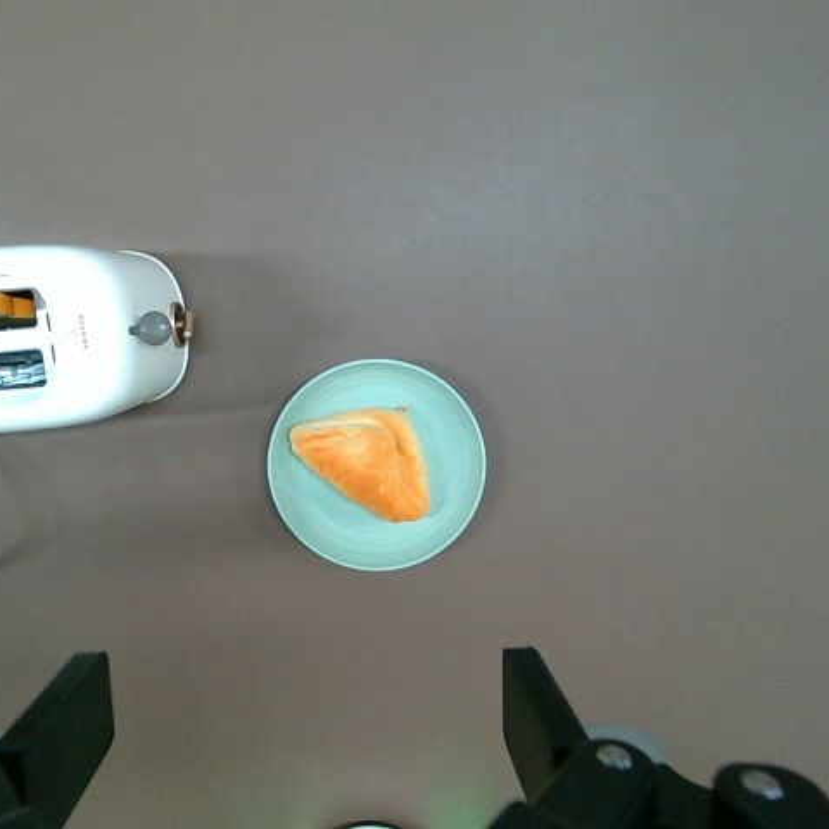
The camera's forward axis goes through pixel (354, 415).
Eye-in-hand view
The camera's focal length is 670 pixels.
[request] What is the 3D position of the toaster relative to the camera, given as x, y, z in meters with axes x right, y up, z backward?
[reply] (-0.173, 0.046, -0.456)
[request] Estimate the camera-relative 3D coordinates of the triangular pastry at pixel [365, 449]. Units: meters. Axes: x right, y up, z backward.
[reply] (0.009, -0.030, -0.583)
